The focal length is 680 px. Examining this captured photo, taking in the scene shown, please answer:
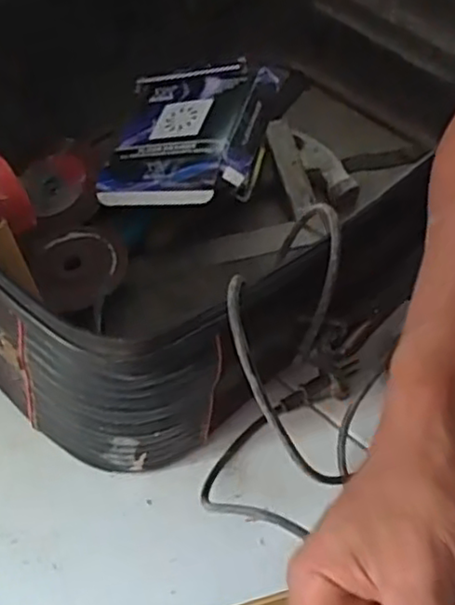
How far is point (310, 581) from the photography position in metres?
0.299

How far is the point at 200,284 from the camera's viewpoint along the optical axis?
0.622m

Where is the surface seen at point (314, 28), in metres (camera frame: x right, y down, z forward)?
(0.088, -0.284, 0.789)

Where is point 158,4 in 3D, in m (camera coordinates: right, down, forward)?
(-0.066, -0.266, 0.663)

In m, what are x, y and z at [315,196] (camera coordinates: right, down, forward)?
(0.083, -0.099, 0.701)

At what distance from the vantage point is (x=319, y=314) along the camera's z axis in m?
0.462

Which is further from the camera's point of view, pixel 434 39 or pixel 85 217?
pixel 434 39

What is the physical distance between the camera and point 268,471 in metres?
0.503

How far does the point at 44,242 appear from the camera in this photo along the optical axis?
0.598m

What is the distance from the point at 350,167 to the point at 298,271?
333 mm

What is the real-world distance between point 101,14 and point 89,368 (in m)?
0.371

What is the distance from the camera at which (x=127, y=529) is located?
1.526 feet

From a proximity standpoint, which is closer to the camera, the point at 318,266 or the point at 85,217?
the point at 318,266

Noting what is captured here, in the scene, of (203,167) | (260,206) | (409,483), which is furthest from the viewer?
(260,206)

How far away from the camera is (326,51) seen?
31.82 inches

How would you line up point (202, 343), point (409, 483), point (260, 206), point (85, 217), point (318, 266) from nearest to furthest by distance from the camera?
1. point (409, 483)
2. point (202, 343)
3. point (318, 266)
4. point (85, 217)
5. point (260, 206)

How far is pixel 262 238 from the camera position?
2.153ft

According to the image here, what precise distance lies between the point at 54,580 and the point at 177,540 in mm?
91

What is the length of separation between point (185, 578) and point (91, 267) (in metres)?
0.262

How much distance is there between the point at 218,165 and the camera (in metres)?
0.537

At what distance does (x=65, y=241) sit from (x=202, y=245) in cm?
12.3

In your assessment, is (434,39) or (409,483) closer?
(409,483)

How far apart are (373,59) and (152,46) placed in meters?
0.272
